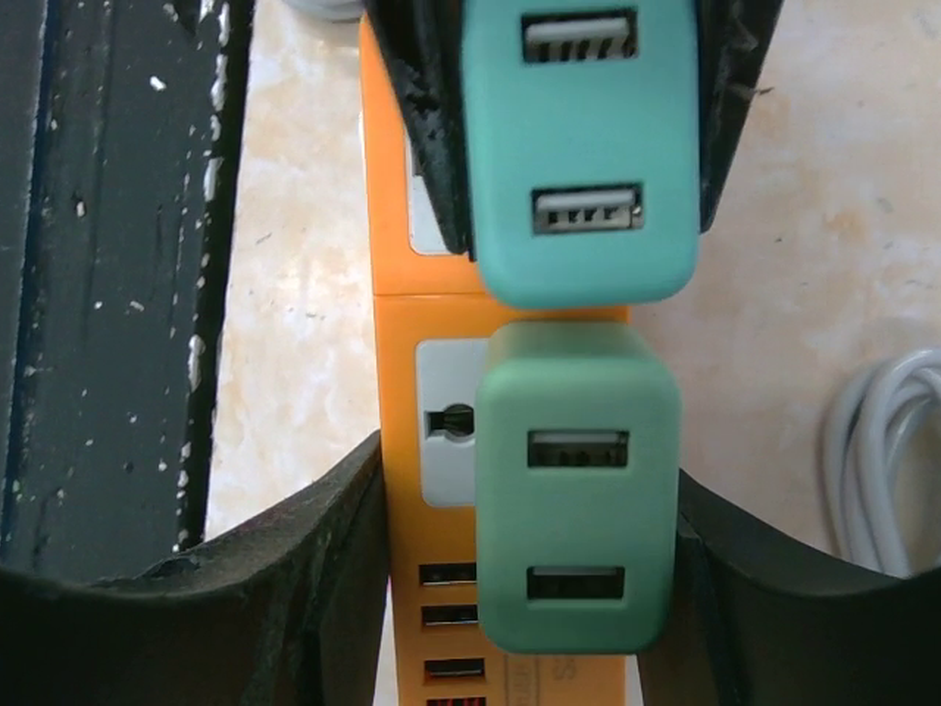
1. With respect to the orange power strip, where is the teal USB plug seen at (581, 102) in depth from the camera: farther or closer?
closer
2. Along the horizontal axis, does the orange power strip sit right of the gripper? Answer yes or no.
No
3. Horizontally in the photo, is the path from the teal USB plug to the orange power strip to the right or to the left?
left
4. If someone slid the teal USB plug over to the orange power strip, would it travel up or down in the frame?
down
